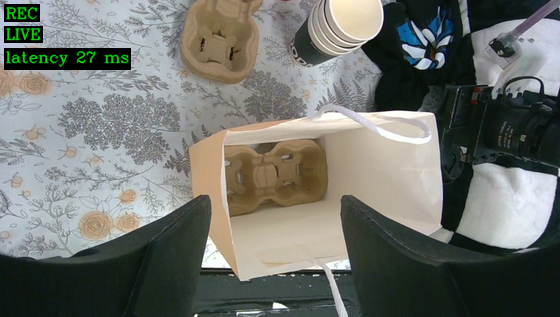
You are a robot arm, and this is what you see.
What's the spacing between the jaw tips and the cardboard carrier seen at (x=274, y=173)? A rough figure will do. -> ~12 in
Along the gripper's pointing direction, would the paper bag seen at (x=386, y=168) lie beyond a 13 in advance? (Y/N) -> N
